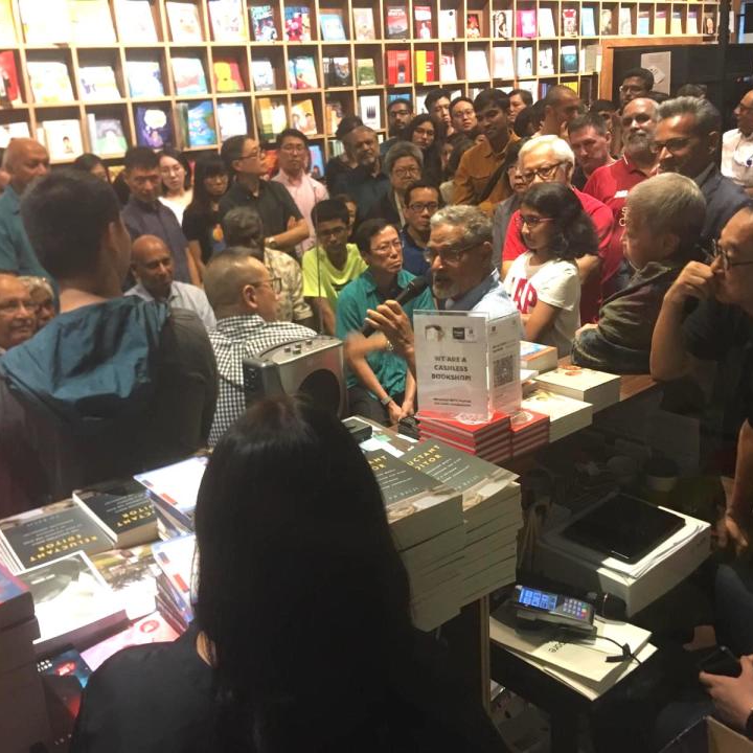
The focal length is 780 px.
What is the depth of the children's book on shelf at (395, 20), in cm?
386.3
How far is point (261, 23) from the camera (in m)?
3.784
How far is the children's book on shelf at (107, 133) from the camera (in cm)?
433.0
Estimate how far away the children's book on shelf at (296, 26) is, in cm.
368.6
